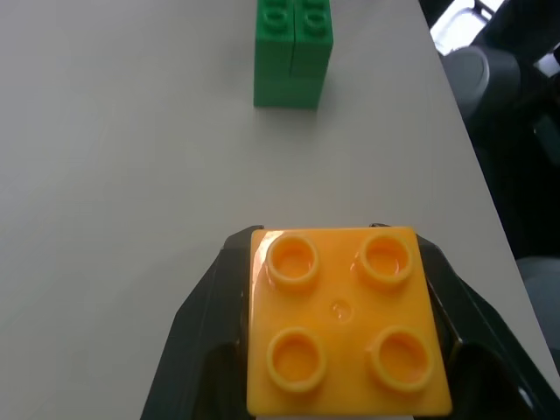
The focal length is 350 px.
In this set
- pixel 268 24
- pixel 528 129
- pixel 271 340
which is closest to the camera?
pixel 271 340

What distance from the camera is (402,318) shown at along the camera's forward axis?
62 mm

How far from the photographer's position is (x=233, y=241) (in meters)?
0.085

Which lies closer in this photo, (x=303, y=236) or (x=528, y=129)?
(x=303, y=236)

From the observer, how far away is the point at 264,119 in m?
0.154

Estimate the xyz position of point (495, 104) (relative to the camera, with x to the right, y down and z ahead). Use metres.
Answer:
(0.211, -0.105, 0.334)

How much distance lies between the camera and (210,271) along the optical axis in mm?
77

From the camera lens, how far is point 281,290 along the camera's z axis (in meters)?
0.065

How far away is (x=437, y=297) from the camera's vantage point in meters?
0.067

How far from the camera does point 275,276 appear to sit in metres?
0.064

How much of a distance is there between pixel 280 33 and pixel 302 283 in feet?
0.336

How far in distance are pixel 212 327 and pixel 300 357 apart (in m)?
0.016

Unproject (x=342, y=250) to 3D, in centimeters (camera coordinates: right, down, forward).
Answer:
(1.2, 0.8, 6.9)

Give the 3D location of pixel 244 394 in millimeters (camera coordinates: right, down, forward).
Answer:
(-6, 32, 60)

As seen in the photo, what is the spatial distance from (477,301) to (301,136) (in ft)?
0.332

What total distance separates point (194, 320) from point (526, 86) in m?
0.385

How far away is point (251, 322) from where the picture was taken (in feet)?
0.205

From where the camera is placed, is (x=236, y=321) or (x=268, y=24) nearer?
(x=236, y=321)

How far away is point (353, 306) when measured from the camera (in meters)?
0.063

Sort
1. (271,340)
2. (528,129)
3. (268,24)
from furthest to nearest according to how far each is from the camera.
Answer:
(528,129) → (268,24) → (271,340)

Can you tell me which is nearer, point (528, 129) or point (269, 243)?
point (269, 243)

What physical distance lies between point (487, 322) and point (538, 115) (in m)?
0.317

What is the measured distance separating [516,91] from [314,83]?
11.28 inches
